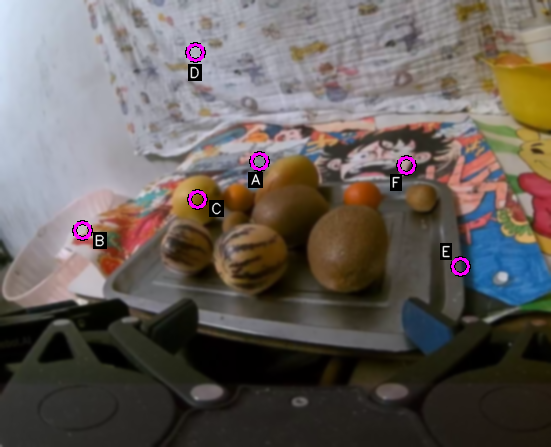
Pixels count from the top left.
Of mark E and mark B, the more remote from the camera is mark B.
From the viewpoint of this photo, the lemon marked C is 0.336 meters away.
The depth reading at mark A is 0.506 meters.
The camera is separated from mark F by 0.344 meters.
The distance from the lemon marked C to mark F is 0.242 meters.
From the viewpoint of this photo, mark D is 0.609 meters away.
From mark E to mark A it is 0.385 meters.
